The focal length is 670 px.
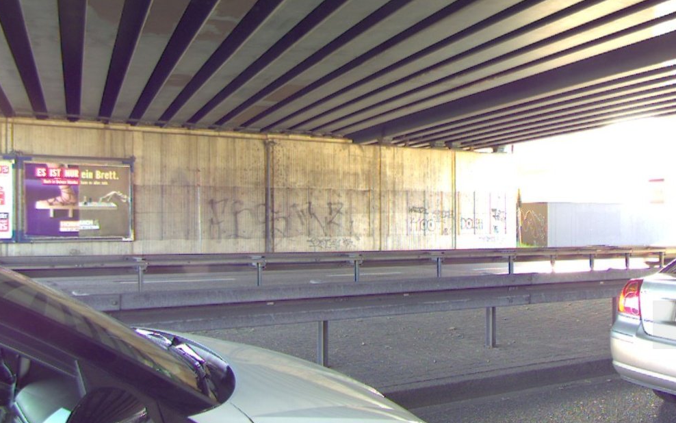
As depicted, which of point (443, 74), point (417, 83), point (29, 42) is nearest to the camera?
point (29, 42)

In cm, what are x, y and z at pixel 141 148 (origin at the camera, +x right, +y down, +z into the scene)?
(-729, -226, 2513)

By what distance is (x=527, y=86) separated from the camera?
21227mm

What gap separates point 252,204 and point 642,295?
23.2m

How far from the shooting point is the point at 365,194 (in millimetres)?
30010

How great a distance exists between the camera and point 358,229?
2986 centimetres

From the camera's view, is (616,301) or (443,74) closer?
(616,301)

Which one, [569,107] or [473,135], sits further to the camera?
[473,135]

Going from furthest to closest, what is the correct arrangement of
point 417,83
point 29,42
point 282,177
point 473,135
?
point 473,135
point 282,177
point 417,83
point 29,42

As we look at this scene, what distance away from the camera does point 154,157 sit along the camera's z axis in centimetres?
2543

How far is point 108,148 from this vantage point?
24.6m

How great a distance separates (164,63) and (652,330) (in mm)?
17981

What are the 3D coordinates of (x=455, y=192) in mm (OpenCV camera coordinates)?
(5667, -864, 32538)

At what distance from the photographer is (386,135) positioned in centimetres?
3117

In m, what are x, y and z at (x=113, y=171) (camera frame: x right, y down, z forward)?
(-8.17, -1.41, 24.61)

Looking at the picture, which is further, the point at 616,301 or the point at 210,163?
the point at 210,163

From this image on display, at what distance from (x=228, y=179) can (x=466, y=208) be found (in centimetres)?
1234

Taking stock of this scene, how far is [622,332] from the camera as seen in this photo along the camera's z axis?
4.87m

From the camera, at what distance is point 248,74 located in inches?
723

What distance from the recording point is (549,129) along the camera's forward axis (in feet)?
101

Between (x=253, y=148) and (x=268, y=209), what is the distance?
2464 millimetres

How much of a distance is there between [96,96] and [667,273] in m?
23.6

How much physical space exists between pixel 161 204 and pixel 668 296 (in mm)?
22737
